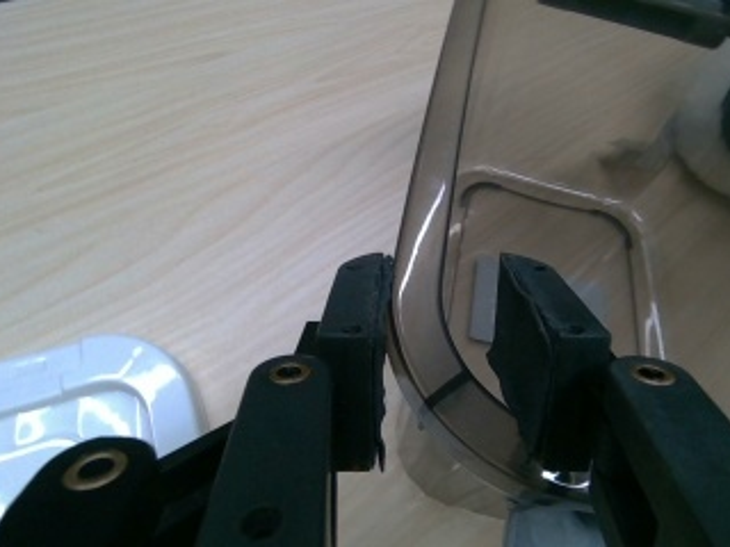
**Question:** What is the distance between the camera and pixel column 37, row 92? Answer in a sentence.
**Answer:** From the lens, pixel column 37, row 92 is about 31.0 centimeters away.

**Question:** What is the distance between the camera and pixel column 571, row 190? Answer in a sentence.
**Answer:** From the lens, pixel column 571, row 190 is about 30.4 centimeters away.

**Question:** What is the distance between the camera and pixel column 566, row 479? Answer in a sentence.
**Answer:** From the lens, pixel column 566, row 479 is about 8.2 centimeters away.

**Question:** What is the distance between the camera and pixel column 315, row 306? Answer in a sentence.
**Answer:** From the lens, pixel column 315, row 306 is about 24.4 centimeters away.

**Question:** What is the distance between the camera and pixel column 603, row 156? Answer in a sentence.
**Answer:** From the lens, pixel column 603, row 156 is about 31.2 centimeters away.

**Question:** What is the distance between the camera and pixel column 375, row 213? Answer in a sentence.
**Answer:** From the lens, pixel column 375, row 213 is about 28.1 centimeters away.

